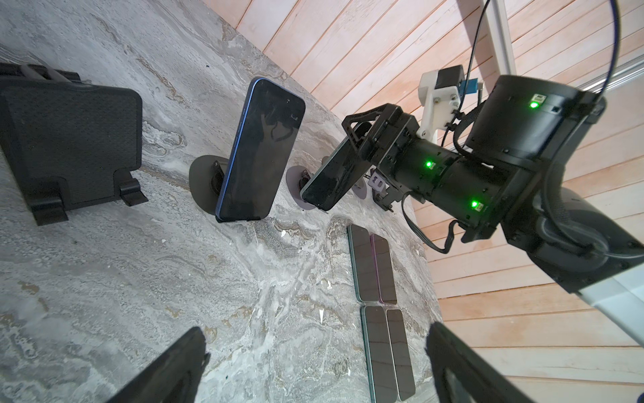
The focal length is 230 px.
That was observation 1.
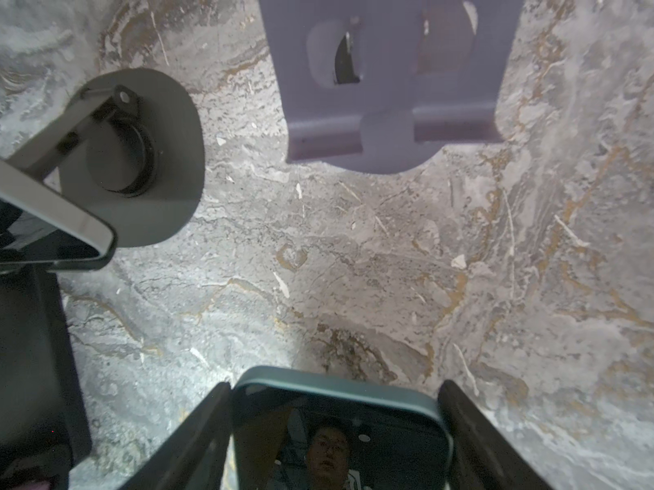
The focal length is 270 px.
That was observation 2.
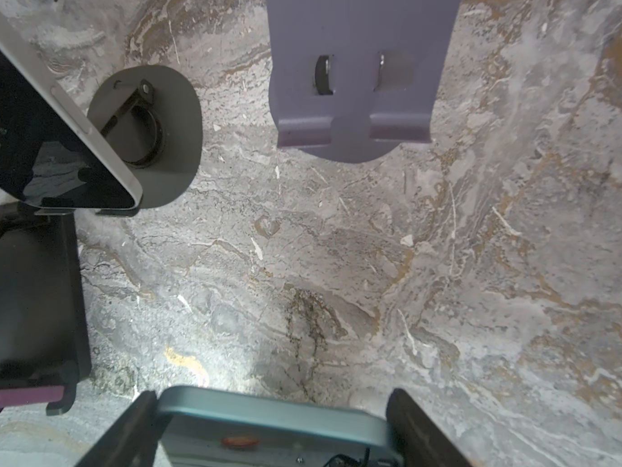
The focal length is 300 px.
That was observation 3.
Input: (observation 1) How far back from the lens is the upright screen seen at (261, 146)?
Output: 23.7 centimeters
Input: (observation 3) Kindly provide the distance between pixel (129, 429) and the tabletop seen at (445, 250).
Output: 15.0 centimeters
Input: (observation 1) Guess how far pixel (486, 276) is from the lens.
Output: 67.7 centimeters
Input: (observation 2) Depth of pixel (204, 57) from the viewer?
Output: 13.4 centimeters
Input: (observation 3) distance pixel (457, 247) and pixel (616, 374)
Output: 8.5 centimeters
